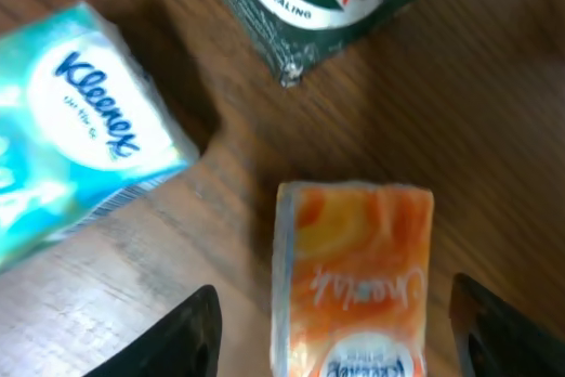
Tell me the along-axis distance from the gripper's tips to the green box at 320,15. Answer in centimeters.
5.5 centimeters
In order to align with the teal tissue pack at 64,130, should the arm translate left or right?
left
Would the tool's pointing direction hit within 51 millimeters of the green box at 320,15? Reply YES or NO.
NO
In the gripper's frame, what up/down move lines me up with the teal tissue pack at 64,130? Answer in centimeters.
4.6 centimeters up
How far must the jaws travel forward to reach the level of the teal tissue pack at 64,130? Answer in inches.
0.6 inches
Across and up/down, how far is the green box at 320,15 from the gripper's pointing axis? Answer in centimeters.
0.2 centimeters left, then 7.3 centimeters up
